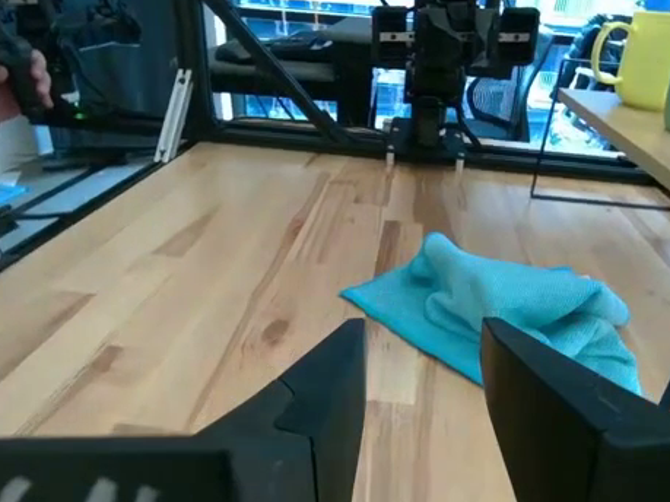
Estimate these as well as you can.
How far is the point at (299, 221) from where the picture was taken? I need it in cm. Just the number.
54.7
Estimate the real-world distance between the point at (386, 37) and the point at (244, 57). I need it in cm. Just the number.
63.0
What is the true 3D distance from the point at (424, 439) to the point at (299, 221)? I need it in cm. Just the number.
31.8
What's the depth to the point at (372, 307)? I need it in cm. Just the number.
39.8
Which has the lower depth value, the point at (386, 37) or the point at (424, 439)?
point at (424, 439)
Range to the point at (228, 272)? I need it in cm. Just the number.
44.5
please estimate depth for the point at (480, 51)
I need it in cm. Just the number.
47.4
